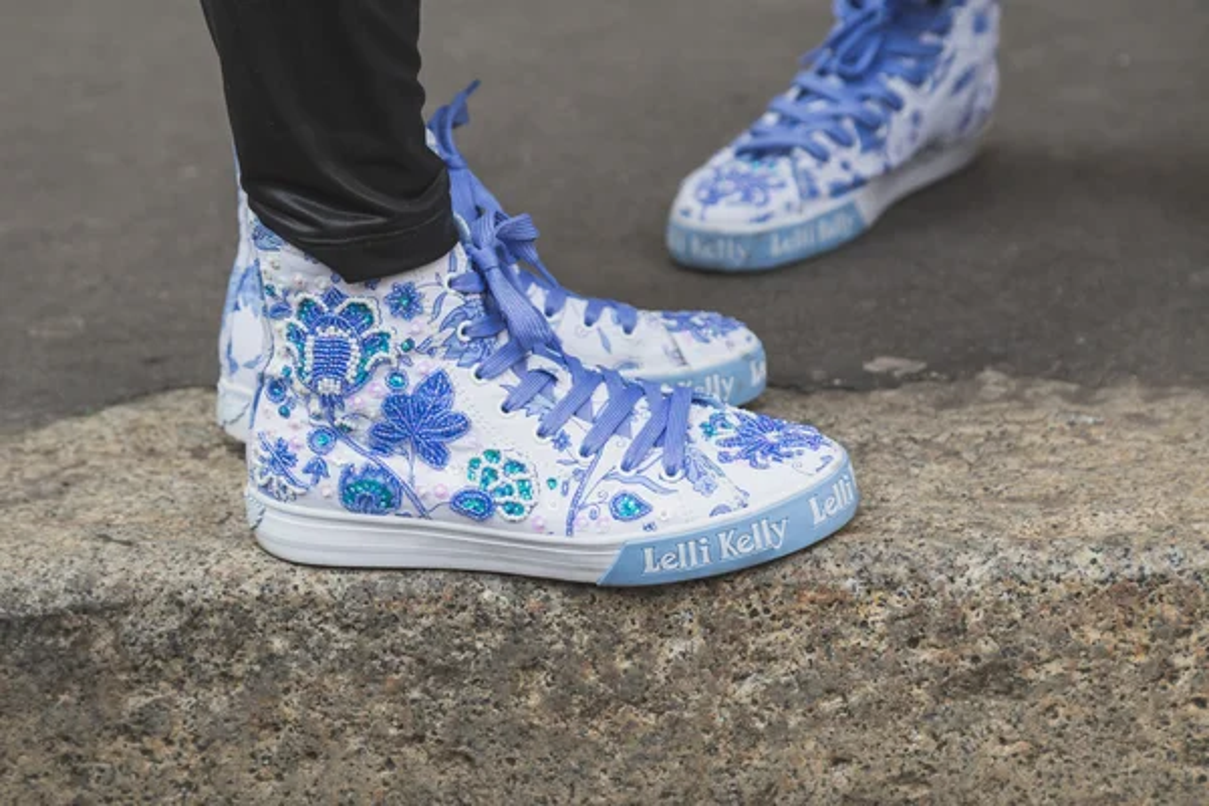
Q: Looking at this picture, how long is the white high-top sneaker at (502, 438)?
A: 262 mm
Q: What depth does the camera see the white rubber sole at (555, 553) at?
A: 1066 mm
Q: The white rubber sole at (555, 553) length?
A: 265 mm
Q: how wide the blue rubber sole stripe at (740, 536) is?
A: 23 mm
